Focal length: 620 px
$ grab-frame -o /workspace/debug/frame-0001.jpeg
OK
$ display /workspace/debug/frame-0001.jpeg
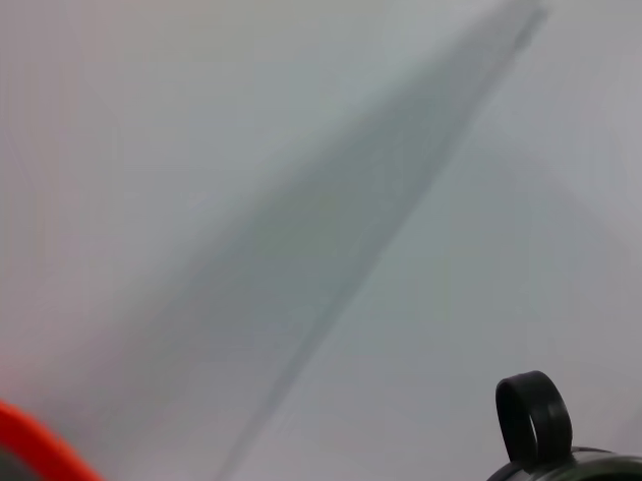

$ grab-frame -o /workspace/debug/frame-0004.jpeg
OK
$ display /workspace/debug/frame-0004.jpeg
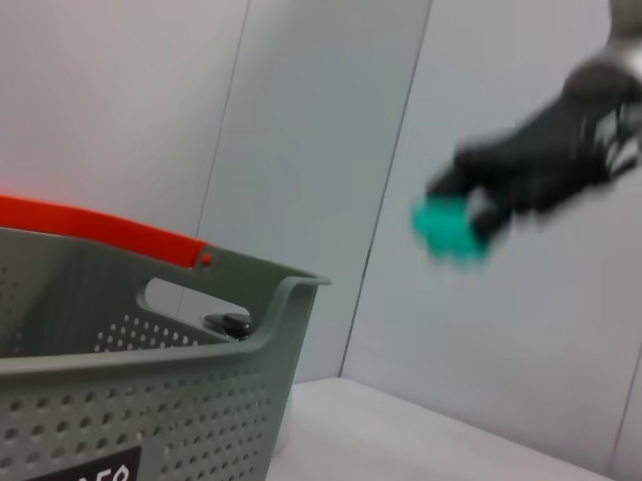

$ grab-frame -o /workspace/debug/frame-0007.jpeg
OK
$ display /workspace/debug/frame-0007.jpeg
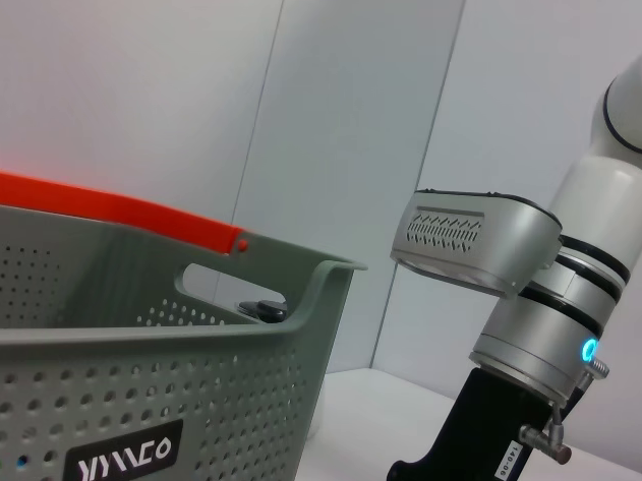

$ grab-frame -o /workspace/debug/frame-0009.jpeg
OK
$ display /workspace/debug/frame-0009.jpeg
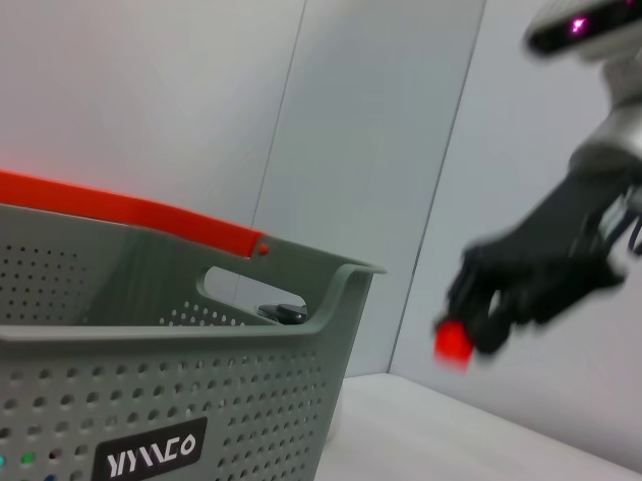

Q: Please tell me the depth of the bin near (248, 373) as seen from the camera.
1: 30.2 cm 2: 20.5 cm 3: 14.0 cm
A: 1
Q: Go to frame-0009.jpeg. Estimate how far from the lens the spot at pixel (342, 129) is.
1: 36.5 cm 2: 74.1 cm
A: 2
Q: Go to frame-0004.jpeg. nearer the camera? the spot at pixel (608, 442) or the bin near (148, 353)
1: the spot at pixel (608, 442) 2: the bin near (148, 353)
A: 2
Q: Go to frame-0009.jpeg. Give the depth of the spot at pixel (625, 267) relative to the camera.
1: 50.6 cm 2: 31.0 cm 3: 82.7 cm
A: 3
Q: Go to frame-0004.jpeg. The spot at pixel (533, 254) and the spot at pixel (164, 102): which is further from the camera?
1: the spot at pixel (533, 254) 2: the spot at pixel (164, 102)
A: 1
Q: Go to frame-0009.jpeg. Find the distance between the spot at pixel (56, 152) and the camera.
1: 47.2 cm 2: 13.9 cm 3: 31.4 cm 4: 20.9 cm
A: 1
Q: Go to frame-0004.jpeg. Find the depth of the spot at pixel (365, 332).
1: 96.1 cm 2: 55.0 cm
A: 1
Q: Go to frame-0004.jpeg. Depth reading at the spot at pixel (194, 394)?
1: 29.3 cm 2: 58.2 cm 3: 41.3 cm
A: 1
